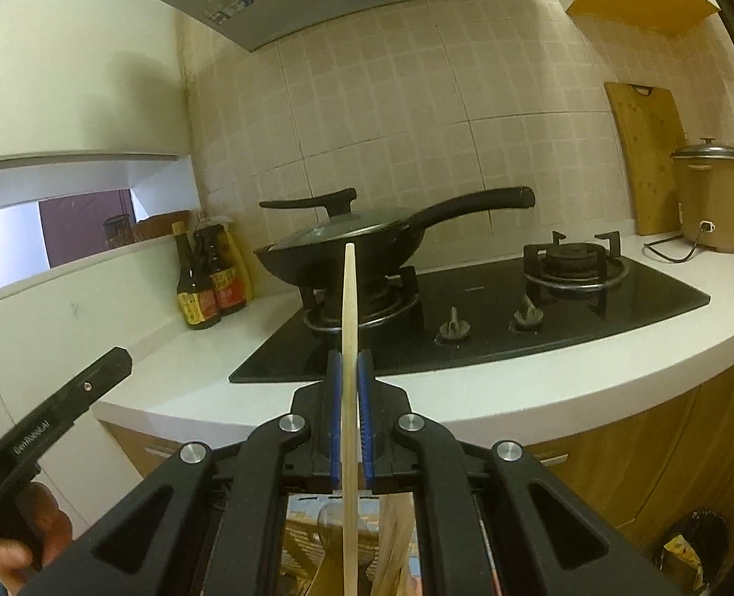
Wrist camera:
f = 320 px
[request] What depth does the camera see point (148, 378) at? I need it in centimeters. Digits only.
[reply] 47.6
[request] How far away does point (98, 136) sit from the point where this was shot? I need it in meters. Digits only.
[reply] 0.470
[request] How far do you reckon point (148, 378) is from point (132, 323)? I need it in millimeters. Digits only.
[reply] 191
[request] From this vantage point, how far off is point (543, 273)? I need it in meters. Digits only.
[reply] 0.512
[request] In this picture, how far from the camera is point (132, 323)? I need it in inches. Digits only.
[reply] 22.8
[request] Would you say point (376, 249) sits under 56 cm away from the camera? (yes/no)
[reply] Yes.
